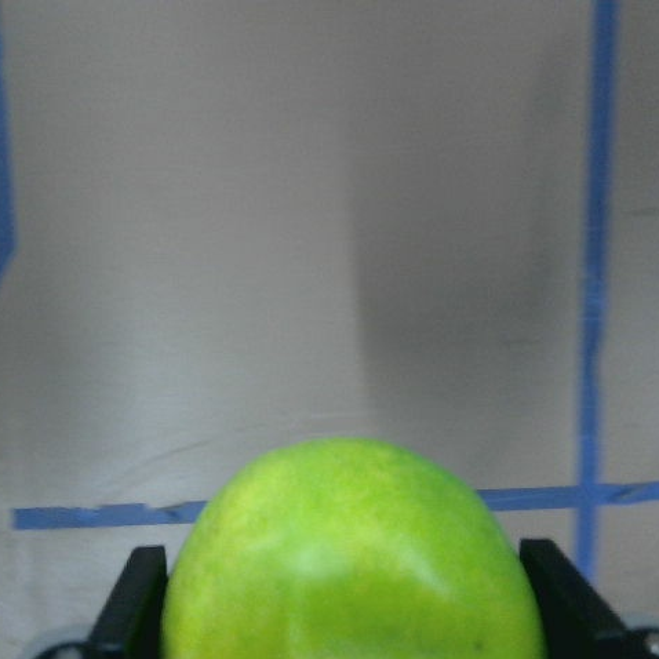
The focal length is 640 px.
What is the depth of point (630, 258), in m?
0.27
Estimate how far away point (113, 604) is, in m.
0.13
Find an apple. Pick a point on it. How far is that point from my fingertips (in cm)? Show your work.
Where the fingertips would meet: pixel (339, 561), depth: about 16.0 cm
Apple: pixel (342, 550), depth: about 14.8 cm
Ahead = object depth - fingertip depth = 14.8 - 16.0 = -1.2 cm
Right of the fingertips: about 0.0 cm
Down from the fingertips: about -0.7 cm
Straight-line distance = sqrt(ahead^2 + right^2 + down^2) = sqrt((-1.2)^2 + 0.0^2 + (-0.7)^2) = 1.4 cm
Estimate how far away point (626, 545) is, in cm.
29.1
